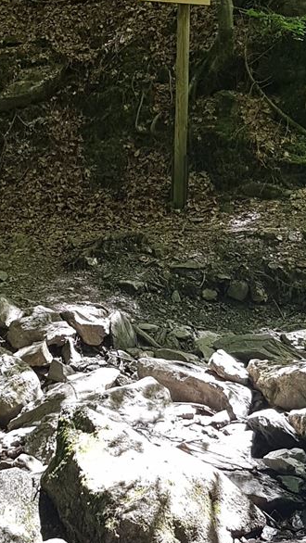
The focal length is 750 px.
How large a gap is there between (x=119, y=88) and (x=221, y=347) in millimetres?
4766

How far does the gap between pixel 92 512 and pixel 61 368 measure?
185 centimetres

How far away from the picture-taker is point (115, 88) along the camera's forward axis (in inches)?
383

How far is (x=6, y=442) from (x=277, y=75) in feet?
21.4

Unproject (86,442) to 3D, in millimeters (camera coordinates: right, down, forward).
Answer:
(-347, 897, 3933)

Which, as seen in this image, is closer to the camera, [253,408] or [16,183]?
[253,408]

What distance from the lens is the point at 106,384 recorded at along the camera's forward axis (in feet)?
17.0

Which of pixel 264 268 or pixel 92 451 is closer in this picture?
pixel 92 451

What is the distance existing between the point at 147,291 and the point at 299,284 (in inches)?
57.5

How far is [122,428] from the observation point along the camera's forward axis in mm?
4262

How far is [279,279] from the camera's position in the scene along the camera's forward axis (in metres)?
7.22

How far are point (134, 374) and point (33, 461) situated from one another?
4.61 feet

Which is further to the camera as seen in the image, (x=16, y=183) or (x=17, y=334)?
(x=16, y=183)

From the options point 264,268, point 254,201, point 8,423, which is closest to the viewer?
point 8,423

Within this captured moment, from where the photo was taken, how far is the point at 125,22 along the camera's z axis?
10310mm

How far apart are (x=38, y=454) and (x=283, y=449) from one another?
1486 mm

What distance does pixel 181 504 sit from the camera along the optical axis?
12.1 feet

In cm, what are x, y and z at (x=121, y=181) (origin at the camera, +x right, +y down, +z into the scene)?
(-38, -109, 910)

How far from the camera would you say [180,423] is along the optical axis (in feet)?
15.9

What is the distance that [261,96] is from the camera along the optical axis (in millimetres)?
9456

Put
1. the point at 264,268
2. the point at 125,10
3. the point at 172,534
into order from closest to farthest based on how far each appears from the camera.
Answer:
the point at 172,534
the point at 264,268
the point at 125,10

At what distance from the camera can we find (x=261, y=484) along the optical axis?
4317 millimetres

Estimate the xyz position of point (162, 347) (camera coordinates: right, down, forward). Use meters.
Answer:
(0.08, 0.63, 6.22)
